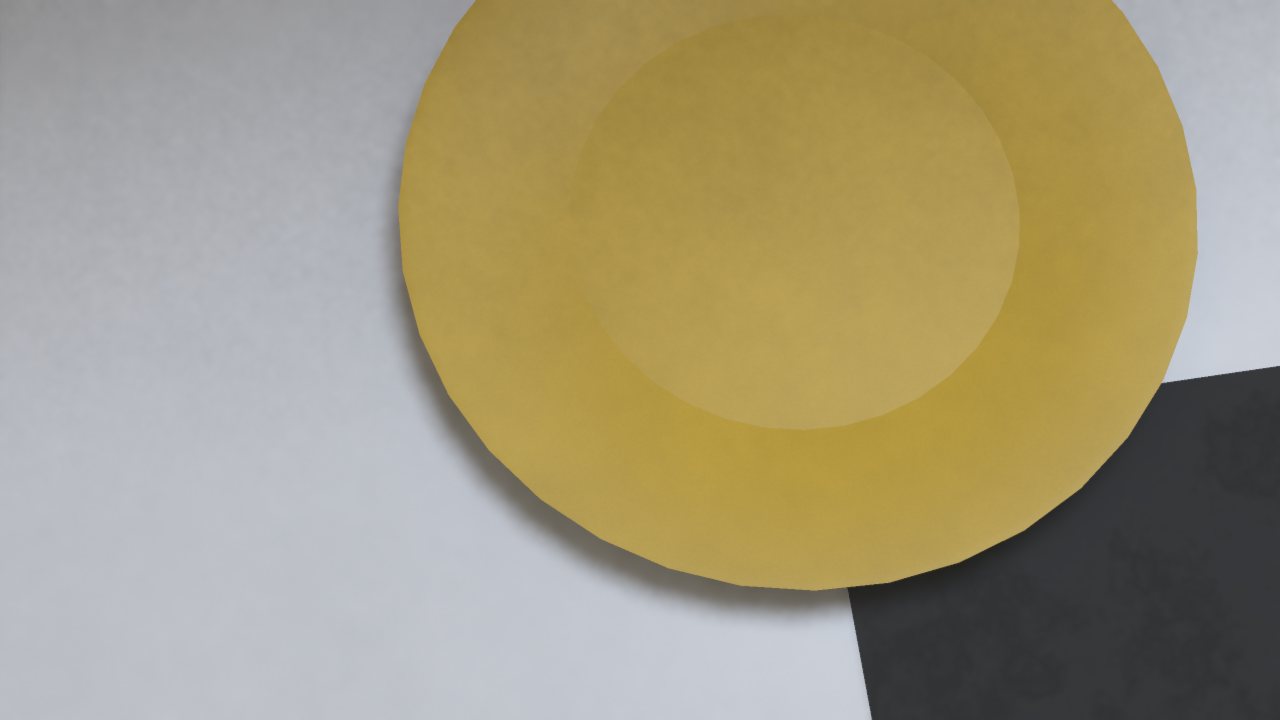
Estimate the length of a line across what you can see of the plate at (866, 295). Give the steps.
True size ≈ 24.1 cm
Endpoints: (409, 295), (1190, 295)
Size in the image = 1190 - 409 = 781 px
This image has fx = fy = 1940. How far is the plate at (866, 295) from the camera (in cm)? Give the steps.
Distance = focal length · true size / size in the image = 1940 · 24.1 / 781 = 59.9 cm
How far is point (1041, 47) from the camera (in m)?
0.630
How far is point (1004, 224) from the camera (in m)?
0.619
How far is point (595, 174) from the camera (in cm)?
62.7
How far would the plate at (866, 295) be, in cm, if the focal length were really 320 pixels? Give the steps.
Distance = focal length · true size / size in the image = 320 · 24.1 / 781 = 9.9 cm
